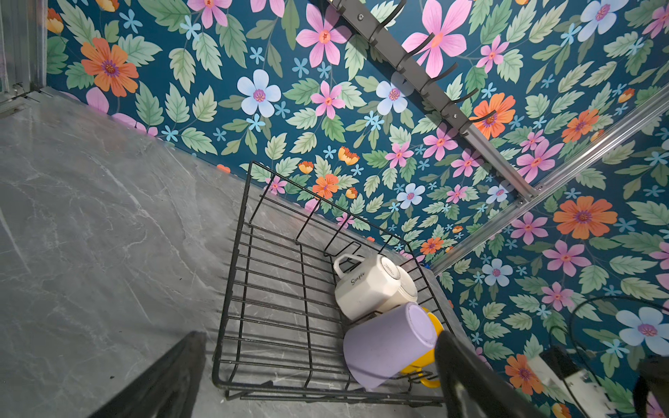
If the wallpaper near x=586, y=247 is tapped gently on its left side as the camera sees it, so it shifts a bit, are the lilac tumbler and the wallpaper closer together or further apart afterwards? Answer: further apart
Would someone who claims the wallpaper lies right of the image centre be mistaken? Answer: no
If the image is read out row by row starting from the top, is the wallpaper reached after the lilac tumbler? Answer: no
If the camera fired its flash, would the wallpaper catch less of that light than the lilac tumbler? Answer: yes
